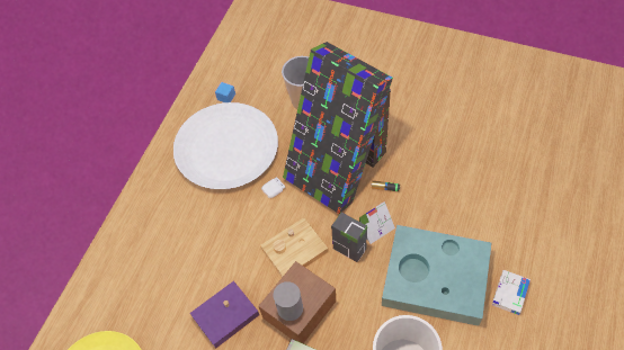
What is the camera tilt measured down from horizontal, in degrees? 58°
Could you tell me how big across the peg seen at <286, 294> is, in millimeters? 39 mm
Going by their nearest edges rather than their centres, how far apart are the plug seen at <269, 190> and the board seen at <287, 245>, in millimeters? 71 mm
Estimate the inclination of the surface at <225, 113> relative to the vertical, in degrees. 56°
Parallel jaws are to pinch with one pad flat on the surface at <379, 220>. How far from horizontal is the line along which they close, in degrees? 36°
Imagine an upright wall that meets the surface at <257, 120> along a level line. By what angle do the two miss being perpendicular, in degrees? 34°
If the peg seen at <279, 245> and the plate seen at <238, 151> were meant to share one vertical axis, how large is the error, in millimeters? 233 mm
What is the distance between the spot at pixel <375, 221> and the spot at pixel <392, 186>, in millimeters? 83 mm
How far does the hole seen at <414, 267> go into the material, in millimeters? 20 mm
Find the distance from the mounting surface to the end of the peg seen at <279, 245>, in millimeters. 13 mm
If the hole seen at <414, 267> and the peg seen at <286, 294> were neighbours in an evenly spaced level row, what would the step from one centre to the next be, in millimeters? 207 mm
